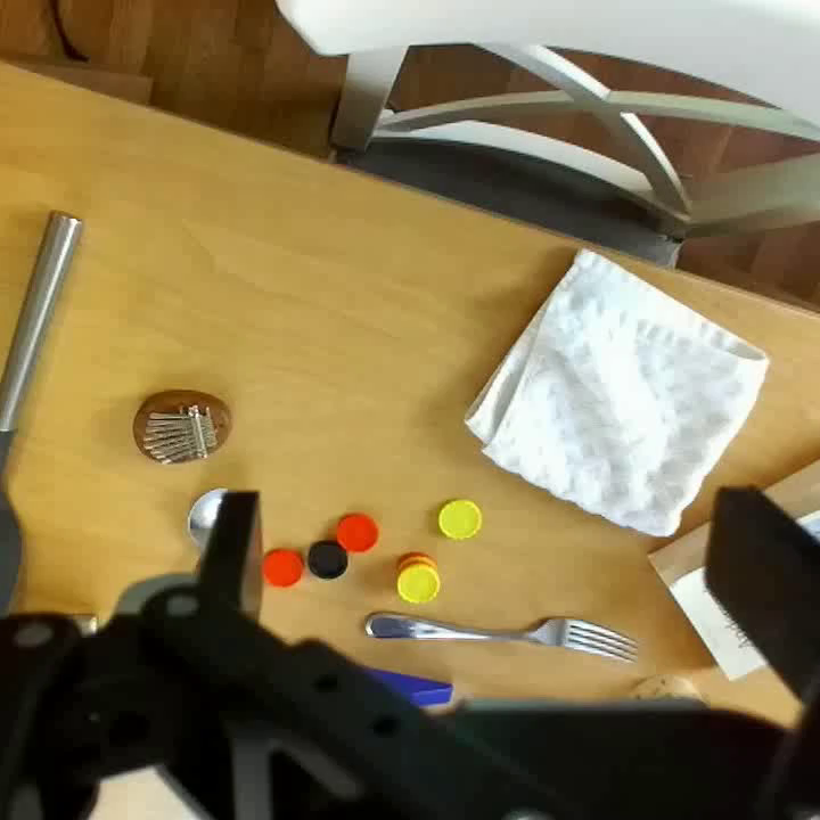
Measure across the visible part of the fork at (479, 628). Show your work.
True size ≈ 21.3 cm
Edge pixels: (368, 617), (636, 644)
Size in the image = √((636 − 368)² + (644 − 617)²) = 269 px
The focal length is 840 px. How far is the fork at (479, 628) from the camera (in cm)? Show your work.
Distance = focal length × true size / size in the image = 840 × 21.3 / 269 = 66.5 cm
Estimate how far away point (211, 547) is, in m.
0.135
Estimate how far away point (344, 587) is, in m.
0.657
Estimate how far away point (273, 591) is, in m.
0.661
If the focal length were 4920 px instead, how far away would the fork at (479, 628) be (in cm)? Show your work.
Distance = focal length × true size / size in the image = 4920 × 21.3 / 269 = 389.6 cm
